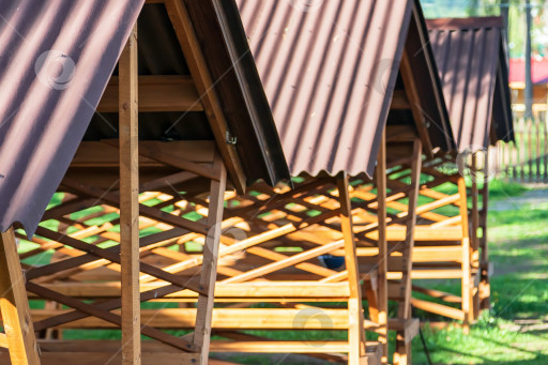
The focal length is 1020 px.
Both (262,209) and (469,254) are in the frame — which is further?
(469,254)

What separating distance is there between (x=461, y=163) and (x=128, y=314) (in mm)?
9248

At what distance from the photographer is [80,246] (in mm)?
6011

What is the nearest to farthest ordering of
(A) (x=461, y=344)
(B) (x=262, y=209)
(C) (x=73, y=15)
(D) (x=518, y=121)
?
1. (C) (x=73, y=15)
2. (B) (x=262, y=209)
3. (A) (x=461, y=344)
4. (D) (x=518, y=121)

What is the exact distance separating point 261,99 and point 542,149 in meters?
27.5

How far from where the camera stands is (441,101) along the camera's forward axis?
10.9 m

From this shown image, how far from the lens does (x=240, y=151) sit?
21.3 feet

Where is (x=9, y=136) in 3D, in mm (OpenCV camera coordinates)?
(-998, -173, 3864)

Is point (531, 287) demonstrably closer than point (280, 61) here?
No

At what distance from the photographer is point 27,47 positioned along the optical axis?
4210mm

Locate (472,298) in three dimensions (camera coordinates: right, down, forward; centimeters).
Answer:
(275, 160, 1415)

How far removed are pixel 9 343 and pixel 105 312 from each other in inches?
80.2

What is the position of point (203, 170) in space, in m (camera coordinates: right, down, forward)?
(-0.43, -0.07, 6.30)

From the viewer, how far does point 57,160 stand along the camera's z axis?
3.77 m

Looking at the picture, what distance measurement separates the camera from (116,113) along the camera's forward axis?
669 centimetres

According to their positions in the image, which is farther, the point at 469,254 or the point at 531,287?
the point at 531,287

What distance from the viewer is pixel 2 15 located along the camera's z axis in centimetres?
439

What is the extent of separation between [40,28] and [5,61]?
0.71ft

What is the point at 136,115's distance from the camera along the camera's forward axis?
4914 mm

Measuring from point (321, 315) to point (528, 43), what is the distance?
3012 centimetres

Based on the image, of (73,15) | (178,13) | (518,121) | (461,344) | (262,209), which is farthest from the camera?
(518,121)

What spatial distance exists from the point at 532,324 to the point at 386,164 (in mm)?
4503

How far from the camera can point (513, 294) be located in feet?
54.2
